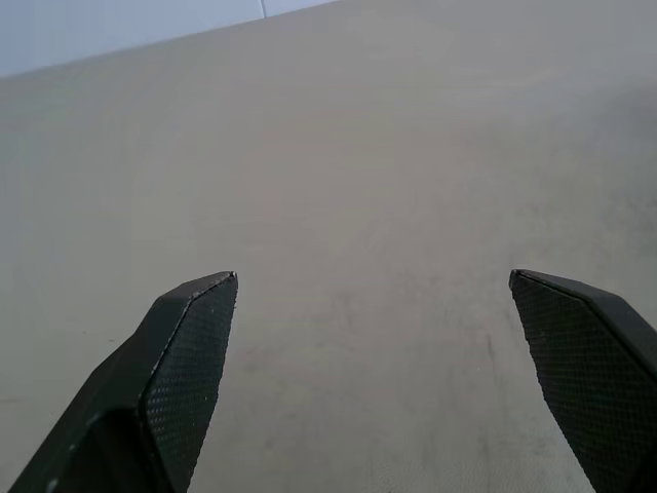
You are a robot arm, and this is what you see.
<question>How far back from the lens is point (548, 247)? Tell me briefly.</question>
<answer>The range from the camera to point (548, 247) is 19 centimeters.</answer>
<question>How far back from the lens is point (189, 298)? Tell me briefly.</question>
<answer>The range from the camera to point (189, 298) is 7 centimeters.</answer>
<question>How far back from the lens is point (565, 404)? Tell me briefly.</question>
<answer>The range from the camera to point (565, 404) is 8 centimeters.</answer>
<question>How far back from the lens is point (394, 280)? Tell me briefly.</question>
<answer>The range from the camera to point (394, 280) is 19 centimeters.</answer>
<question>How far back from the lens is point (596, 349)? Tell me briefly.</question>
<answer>The range from the camera to point (596, 349) is 7 centimeters.</answer>
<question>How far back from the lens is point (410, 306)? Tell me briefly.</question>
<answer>The range from the camera to point (410, 306) is 17 centimeters.</answer>
